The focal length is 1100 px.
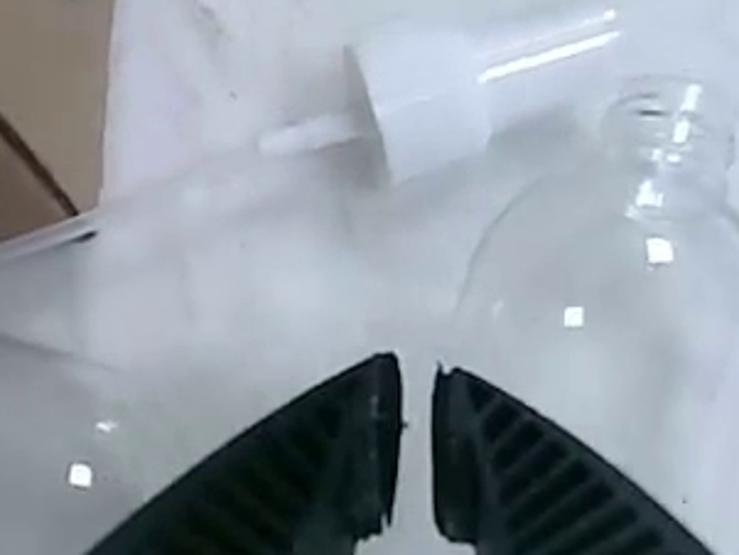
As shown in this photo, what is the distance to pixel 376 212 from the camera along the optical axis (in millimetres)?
183

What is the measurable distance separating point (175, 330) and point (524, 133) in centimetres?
6.6

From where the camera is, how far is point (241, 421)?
6.75 inches

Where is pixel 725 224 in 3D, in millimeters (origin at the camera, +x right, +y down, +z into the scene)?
(58, -9, 177)

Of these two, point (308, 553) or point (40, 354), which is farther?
point (40, 354)

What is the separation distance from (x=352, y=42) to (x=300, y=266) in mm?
37

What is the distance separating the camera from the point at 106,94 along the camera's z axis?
0.631ft

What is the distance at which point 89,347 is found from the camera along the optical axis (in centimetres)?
17.8

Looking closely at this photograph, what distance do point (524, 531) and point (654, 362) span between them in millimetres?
68

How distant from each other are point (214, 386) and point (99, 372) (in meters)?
0.018

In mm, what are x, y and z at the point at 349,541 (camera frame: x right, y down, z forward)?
(-2, 30, 125)

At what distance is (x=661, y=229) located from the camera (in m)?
0.177

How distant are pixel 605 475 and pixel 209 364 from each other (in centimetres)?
7.8

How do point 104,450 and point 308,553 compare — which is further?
point 104,450

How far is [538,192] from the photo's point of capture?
182 mm

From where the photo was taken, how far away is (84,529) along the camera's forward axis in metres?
0.167

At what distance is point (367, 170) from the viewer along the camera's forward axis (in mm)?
186

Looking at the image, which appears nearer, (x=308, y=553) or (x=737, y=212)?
(x=308, y=553)

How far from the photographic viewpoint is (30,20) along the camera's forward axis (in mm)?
159

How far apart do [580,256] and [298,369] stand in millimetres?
49

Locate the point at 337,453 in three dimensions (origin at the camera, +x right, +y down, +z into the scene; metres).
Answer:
(-0.003, 0.019, 0.123)
